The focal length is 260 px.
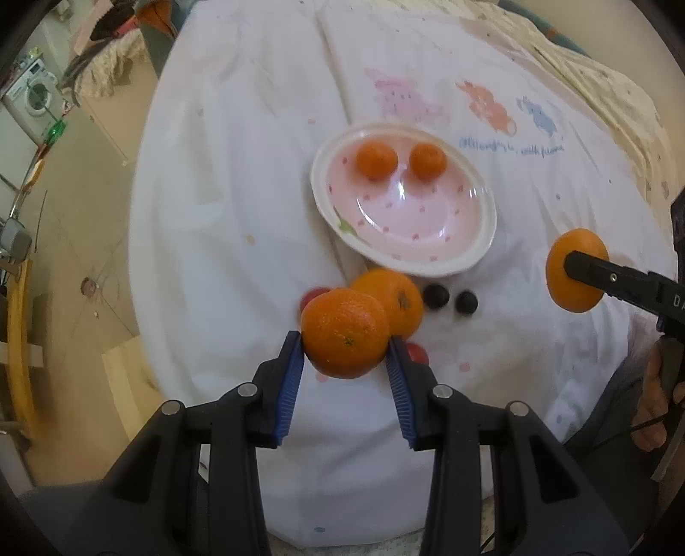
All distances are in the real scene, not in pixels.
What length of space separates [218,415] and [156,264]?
22.1 cm

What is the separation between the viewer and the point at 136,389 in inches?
17.65

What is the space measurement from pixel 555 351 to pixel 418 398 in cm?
25.5

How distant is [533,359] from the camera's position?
20.8 centimetres

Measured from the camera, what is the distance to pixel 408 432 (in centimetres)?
7.0

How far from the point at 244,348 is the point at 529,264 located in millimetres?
312

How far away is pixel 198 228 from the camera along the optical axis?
0.660 feet

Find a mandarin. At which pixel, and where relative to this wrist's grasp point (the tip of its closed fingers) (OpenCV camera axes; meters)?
[345,334], offset (0.000, -0.010, -0.023)

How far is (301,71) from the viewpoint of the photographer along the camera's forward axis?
1.018 feet

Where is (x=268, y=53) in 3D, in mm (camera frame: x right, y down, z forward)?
(-130, -376, 316)

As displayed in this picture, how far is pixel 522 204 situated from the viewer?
11.20 inches

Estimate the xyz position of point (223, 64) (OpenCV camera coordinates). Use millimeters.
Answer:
(-177, -307, 262)

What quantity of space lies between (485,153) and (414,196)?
150mm

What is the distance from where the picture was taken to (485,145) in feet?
1.018

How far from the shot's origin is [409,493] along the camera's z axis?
0.164 metres

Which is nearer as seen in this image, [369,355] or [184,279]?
[369,355]

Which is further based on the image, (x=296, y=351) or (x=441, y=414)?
(x=296, y=351)

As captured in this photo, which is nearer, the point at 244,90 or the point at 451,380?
the point at 451,380

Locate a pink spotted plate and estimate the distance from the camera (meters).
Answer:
(428, 252), 0.247 meters
